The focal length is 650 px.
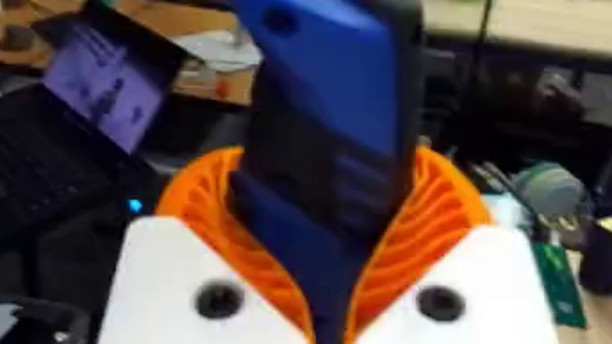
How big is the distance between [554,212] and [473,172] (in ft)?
0.52

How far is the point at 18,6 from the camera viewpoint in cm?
182.4

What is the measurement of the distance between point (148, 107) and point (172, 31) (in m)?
0.89

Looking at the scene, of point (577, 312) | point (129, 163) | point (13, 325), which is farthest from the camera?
point (129, 163)

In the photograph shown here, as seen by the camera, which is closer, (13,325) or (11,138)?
(13,325)

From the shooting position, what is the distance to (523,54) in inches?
83.13

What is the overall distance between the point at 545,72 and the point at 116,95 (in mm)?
2223

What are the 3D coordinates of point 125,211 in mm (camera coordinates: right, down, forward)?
(-431, 92, 1575)

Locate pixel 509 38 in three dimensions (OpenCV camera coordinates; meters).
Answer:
(0.663, -0.437, 2.100)

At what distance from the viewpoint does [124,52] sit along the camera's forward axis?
1006 millimetres

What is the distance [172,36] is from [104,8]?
0.68m

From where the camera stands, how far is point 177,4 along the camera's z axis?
215.1 cm

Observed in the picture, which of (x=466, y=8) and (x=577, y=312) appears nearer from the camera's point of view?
(x=577, y=312)

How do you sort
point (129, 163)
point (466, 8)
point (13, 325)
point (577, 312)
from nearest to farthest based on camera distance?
point (13, 325) < point (577, 312) < point (129, 163) < point (466, 8)

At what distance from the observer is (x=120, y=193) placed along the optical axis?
0.95m

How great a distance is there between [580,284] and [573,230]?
0.37m

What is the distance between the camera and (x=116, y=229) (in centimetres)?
161.3

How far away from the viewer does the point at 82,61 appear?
1.06 metres

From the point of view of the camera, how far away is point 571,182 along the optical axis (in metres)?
1.18

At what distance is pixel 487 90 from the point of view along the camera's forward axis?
102.42 inches

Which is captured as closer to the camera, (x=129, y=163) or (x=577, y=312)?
(x=577, y=312)

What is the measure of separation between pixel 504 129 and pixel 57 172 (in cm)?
169.6

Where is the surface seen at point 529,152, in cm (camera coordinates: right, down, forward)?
(77.9, -7.0, 228.1)
